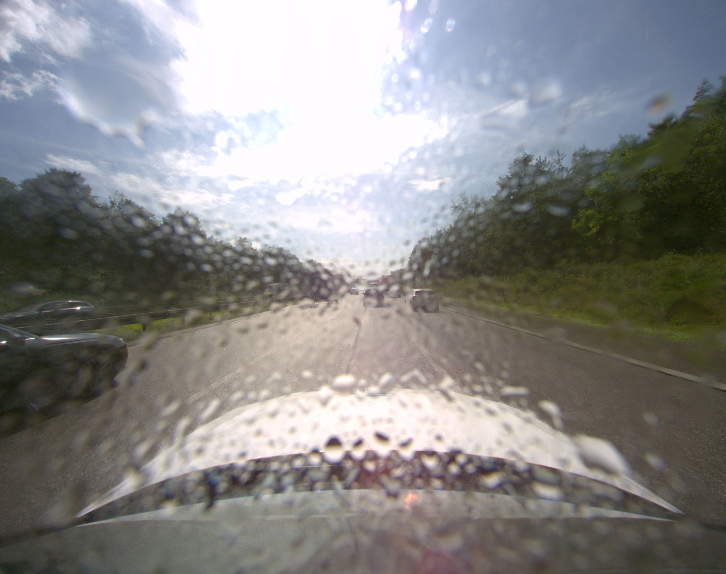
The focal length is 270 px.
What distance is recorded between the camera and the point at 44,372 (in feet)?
11.1

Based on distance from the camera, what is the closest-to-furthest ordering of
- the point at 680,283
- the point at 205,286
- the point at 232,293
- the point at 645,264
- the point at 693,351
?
1. the point at 693,351
2. the point at 680,283
3. the point at 645,264
4. the point at 205,286
5. the point at 232,293

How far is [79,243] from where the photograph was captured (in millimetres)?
34112

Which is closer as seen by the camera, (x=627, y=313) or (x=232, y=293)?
(x=627, y=313)

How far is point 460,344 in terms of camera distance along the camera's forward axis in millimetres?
7161

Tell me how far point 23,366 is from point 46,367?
0.88ft

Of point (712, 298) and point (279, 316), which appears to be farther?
point (279, 316)

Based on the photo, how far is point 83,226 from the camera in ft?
117

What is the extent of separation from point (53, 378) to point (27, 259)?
143ft

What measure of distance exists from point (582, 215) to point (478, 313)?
12631 millimetres

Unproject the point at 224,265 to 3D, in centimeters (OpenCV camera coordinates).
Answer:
(-4031, -559, 7636)

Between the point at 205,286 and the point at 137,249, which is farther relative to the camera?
the point at 205,286

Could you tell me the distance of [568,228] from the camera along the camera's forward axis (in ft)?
79.9

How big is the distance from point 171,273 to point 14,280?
698 inches

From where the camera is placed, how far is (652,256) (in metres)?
16.1

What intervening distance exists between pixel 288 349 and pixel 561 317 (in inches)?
503

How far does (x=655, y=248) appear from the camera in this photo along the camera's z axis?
15.9 metres

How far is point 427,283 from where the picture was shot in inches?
2746

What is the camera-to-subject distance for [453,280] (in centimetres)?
4560

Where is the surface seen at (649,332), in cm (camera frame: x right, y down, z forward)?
(885, 146, 856)

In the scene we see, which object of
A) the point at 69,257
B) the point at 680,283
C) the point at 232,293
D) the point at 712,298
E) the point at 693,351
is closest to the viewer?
the point at 693,351

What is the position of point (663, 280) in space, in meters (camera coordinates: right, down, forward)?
(13.01, -0.22, 11.98)

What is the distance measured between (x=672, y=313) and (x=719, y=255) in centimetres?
457
